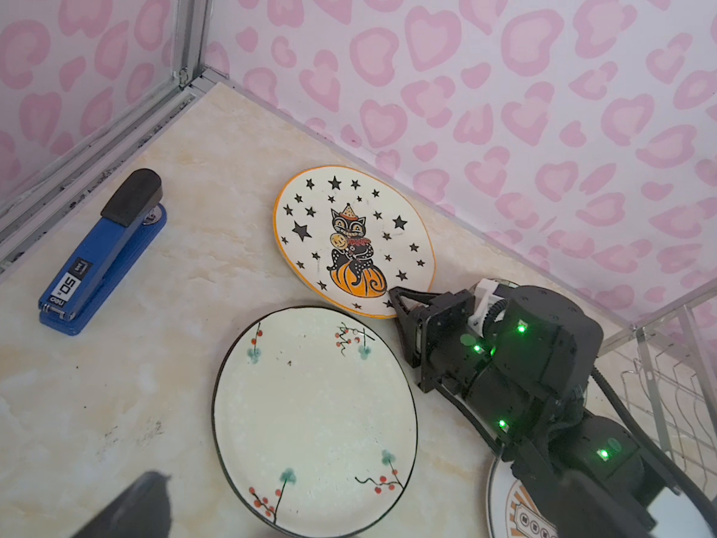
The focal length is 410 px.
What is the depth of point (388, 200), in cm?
58.2
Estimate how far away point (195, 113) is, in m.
0.542
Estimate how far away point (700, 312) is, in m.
0.690
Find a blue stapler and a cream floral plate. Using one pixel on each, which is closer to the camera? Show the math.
Blue stapler: at (106, 251), depth ~ 34.9 cm
Cream floral plate: at (315, 423), depth ~ 38.8 cm
Comparison: 34.9 < 38.8
Answer: blue stapler
